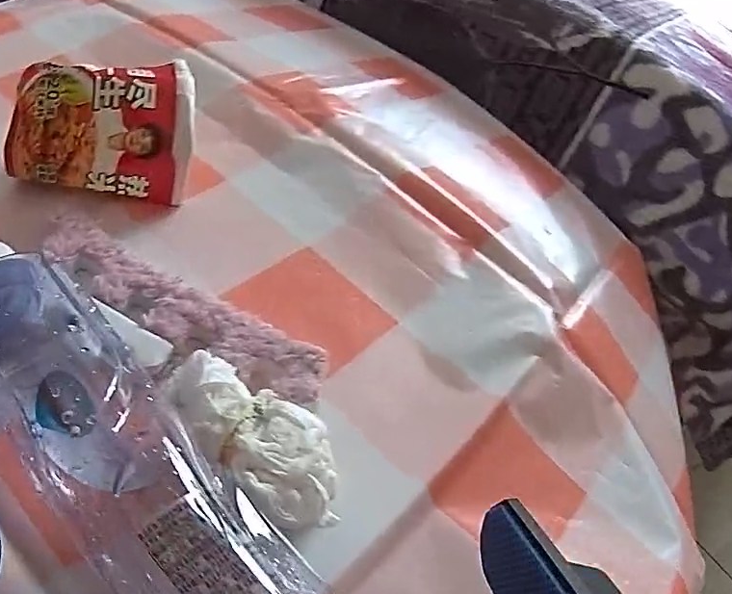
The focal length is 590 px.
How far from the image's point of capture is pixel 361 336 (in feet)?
0.811

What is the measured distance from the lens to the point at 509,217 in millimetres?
332

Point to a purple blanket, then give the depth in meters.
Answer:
(533, 4), 0.438 meters

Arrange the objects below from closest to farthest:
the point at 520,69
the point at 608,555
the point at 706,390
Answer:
the point at 608,555, the point at 706,390, the point at 520,69

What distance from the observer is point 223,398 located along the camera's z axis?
17.0 centimetres

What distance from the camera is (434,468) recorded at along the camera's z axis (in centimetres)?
21.2

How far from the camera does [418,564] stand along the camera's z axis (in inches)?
7.35

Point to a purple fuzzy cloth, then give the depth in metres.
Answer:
(168, 303), 0.215 metres

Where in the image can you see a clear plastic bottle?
(146, 447)

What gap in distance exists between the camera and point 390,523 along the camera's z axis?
7.62 inches

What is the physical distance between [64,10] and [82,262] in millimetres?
279

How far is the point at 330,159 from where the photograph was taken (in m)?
0.313

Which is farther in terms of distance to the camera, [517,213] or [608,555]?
[517,213]

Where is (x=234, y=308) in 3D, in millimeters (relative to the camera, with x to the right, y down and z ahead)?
(-50, 4, 223)

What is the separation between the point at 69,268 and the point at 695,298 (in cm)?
42.1

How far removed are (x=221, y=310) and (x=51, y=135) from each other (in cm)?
11.5

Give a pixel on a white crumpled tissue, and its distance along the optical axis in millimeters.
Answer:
(264, 428), 171 millimeters

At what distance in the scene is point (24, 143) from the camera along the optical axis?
225 mm

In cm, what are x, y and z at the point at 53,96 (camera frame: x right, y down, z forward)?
(-13.4, -9.3, 22.8)

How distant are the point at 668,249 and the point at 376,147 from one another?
0.816ft

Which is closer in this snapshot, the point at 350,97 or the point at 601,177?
the point at 350,97
